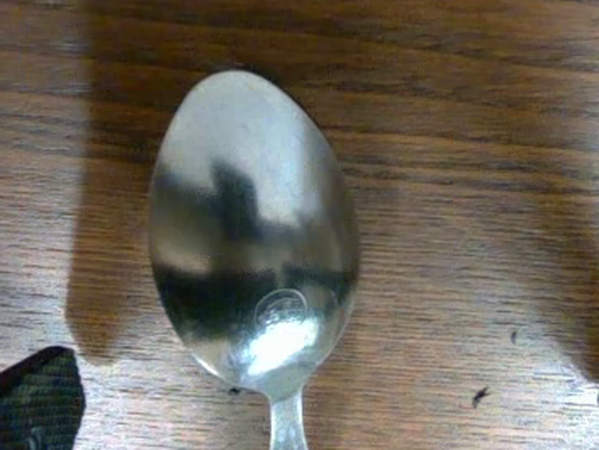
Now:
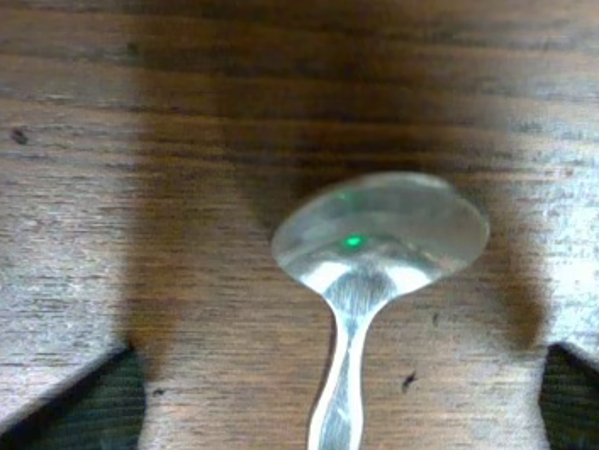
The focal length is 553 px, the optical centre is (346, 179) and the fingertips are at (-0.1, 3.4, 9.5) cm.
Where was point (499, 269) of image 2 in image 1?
[585, 289]
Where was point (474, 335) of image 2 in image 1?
[550, 354]
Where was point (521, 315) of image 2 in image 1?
out of view
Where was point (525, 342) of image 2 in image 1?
out of view
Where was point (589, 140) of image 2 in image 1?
out of view
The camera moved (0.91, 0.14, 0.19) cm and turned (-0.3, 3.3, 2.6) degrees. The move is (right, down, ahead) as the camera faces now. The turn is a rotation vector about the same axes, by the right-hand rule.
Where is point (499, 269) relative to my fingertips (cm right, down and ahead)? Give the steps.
Match in image 1: (585, 289)
Lens distortion: small
Corrected for the turn = (585, 289) rotated by (0.3, -3.3, -2.6) degrees = (552, 274)
Disparity in x = 552 - 499 = 53 px
Pixels from centre = 552 - 346 = 206 px
Depth = (focal length * move right - pixels from centre * move ahead) / disparity = (553 * 0.91 - 206 * 0.19) / 53 = (503.23 - 39.14) / 53 = 464.09 / 53 = 8.8 cm
Right of the camera = (x - centre x) * depth / focal length = (499 - 346) * 8.8 / 553 = 2.4 cm
Down from the camera = (y - centre y) * depth / focal length = (269 - 179) * 8.8 / 553 = 1.4 cm
From the fingertips = (right, down, depth) - fingertips = (2.4, 1.4, 8.8) - (-0.1, 3.4, 9.5) = (2.5, -2.0, -0.7) cm
Between the fingers? no
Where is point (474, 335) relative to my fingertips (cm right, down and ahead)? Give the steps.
Match in image 1: (550, 354)
Lens distortion: small
Corrected for the turn = (550, 354) rotated by (0.3, -3.3, -2.6) degrees = (522, 339)
Disparity in x = 522 - 474 = 48 px
Pixels from centre = 522 - 346 = 176 px
Depth = (focal length * move right - pixels from centre * move ahead) / disparity = (553 * 0.91 - 176 * 0.19) / 48 = (503.23 - 33.44) / 48 = 469.79 / 48 = 9.8 cm
Right of the camera = (x - centre x) * depth / focal length = (474 - 346) * 9.8 / 553 = 2.3 cm
Down from the camera = (y - centre y) * depth / focal length = (335 - 179) * 9.8 / 553 = 2.8 cm
From the fingertips = (right, down, depth) - fingertips = (2.3, 2.8, 9.8) - (-0.1, 3.4, 9.5) = (2.4, -0.6, 0.3) cm
Between the fingers? maybe
